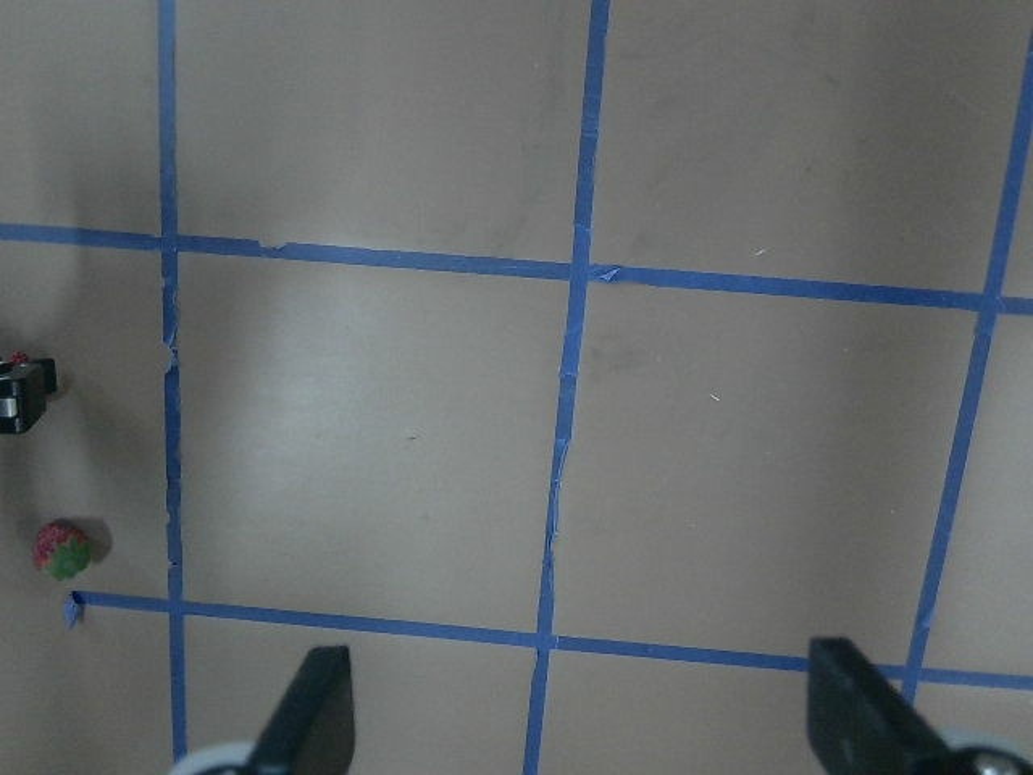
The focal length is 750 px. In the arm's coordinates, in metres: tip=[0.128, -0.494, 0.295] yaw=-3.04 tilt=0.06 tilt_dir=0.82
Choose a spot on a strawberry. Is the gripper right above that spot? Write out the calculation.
Strawberry: pixel (62, 544)
Going straight down, the gripper lands at: (564, 415)
Error right in the picture ~ -0.315 m
Error up in the picture ~ -0.074 m
Picture right, in the arm's axes = (cos(yaw), sin(yaw)) = (cos(-3.04), sin(-3.04)) = (-0.995, -0.101)
Picture up, in the arm's axes = (-sin(yaw), cos(yaw)) = (0.101, -0.995)
Move = error right * picture right + error up * picture up = -0.315 * (-0.995, -0.101) + (-0.074) * (0.101, -0.995) = (0.306, 0.105) m
Goal = tip + move = (0.128, -0.494) + (0.306, 0.105) = (0.434, -0.389) m
Distance to move = sqrt(0.306**2 + 0.105**2) = 0.324 m
Lined up (within 0.02 m)? 0.324 >= 0.02, so no
